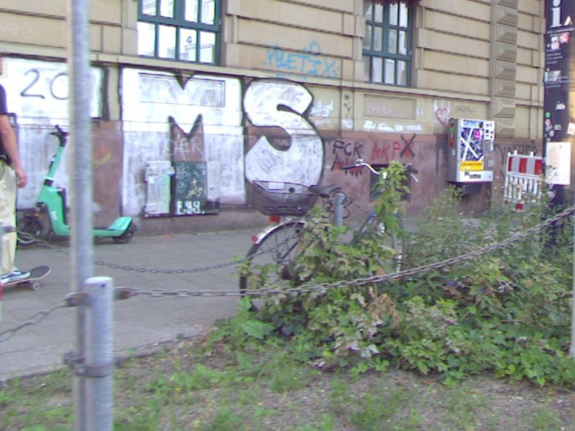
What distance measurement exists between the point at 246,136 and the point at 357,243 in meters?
4.58

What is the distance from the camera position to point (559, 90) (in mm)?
13720

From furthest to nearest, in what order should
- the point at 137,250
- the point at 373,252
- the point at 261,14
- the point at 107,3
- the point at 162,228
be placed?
the point at 261,14 > the point at 162,228 > the point at 107,3 > the point at 137,250 > the point at 373,252

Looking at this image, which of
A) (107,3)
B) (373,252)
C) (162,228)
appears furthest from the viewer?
(162,228)

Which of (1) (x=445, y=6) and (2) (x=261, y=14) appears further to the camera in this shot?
(1) (x=445, y=6)

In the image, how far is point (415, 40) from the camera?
1078 centimetres

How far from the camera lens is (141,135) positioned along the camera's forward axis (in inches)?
324

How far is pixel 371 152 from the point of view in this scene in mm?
10352

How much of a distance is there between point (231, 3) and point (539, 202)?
486 cm

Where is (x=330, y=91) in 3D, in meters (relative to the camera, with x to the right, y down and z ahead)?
(0.63, -1.74, 9.91)

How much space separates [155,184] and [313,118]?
257 centimetres

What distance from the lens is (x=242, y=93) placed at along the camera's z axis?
8975 mm

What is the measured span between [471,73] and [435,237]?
23.7ft

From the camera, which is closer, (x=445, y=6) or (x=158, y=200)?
(x=158, y=200)

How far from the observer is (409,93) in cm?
1084

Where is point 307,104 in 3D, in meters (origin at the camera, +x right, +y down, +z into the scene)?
(0.28, -1.49, 9.54)

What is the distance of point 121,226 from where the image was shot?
776cm

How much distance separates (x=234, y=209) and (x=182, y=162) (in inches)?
37.3

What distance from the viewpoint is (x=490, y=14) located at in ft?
38.6

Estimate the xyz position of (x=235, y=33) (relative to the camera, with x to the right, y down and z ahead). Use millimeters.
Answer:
(-664, -2276, 8892)

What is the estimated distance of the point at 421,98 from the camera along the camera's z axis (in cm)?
1100

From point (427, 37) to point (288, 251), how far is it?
7.26 meters
